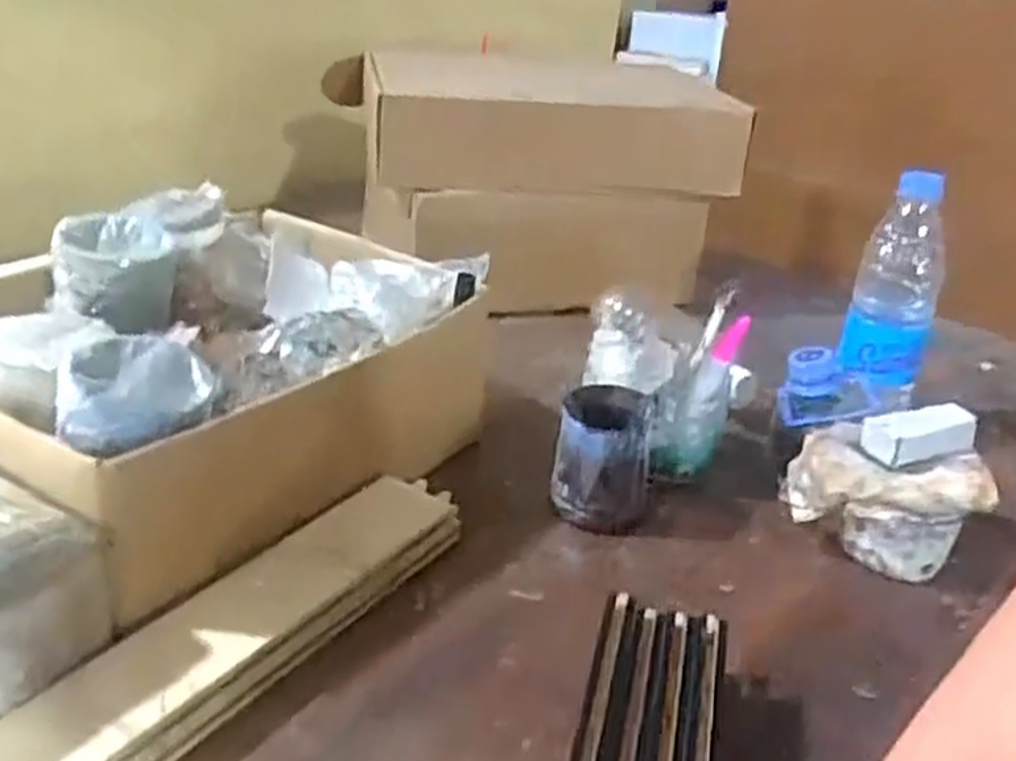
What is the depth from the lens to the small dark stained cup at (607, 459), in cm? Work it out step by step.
Opposite edges: (601, 384), (601, 532)
Physical span across the view ~ 10.0 cm
Span in the image = 532 - 384 = 148 px
Focal length ~ 950 px
Distance from the camera = focal length * physical span / span in the image = 950 * 10.0 / 148 = 64.2 cm
